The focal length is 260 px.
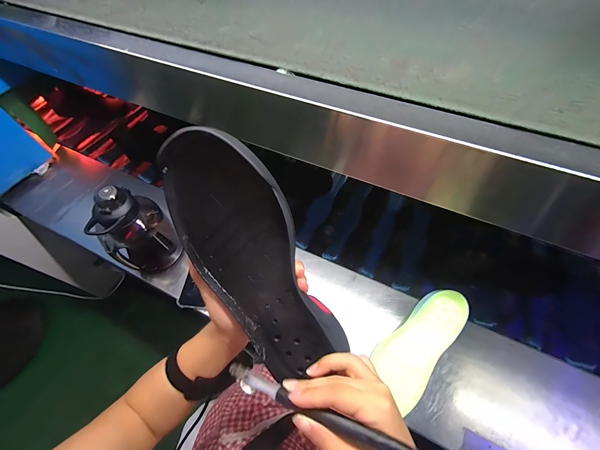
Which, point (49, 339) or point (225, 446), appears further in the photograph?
point (49, 339)

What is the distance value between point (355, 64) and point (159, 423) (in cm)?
51.3

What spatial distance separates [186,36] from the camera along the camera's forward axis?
39.8 centimetres

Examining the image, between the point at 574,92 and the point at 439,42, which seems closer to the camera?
the point at 574,92

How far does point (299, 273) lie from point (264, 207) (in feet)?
0.244

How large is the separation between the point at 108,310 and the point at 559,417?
165.4 cm

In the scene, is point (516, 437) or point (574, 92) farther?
point (516, 437)

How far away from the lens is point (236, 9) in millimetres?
464

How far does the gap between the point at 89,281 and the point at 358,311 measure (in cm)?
120.8

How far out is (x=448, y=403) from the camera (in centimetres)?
49.5

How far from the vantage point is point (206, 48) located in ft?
1.244

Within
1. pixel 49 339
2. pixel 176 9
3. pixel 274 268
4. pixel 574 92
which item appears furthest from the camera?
pixel 49 339

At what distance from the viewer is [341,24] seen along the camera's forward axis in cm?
40.5

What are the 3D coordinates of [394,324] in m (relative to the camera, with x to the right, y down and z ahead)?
(0.200, 0.212, 0.558)

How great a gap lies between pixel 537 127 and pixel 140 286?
1.541m

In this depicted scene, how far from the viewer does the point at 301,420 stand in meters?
0.219

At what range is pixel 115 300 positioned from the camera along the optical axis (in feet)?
4.308

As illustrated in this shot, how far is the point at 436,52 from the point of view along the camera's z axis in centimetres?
36.2

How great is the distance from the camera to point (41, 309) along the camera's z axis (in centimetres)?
133.0

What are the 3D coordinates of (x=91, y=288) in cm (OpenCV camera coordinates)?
(-94.3, 28.8, 119.3)

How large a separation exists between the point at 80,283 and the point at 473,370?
1450 mm

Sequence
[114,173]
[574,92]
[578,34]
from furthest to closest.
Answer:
[114,173], [578,34], [574,92]

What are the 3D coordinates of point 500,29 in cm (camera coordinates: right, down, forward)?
(29.8, -28.9, 39.0)
